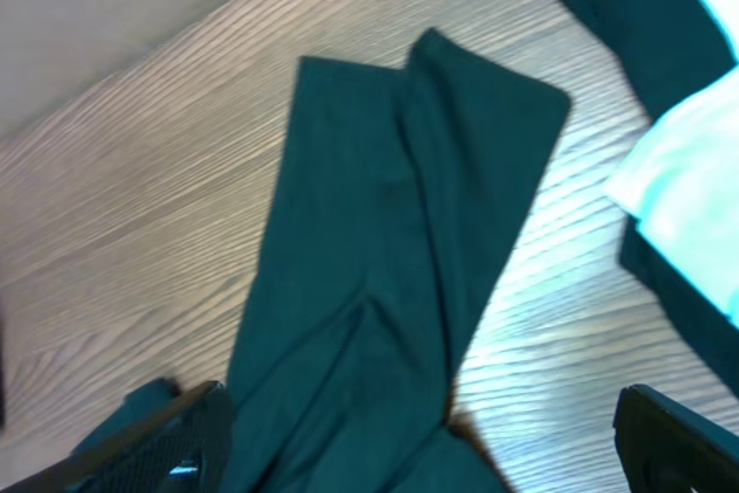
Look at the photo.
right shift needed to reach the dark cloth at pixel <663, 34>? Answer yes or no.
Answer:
Yes
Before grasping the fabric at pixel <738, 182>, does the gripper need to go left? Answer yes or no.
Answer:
No
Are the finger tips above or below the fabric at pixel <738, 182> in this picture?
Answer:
Below
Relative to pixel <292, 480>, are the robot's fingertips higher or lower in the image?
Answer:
Higher
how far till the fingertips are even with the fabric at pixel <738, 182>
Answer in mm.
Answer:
185
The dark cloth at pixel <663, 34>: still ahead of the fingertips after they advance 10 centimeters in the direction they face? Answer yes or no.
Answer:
Yes
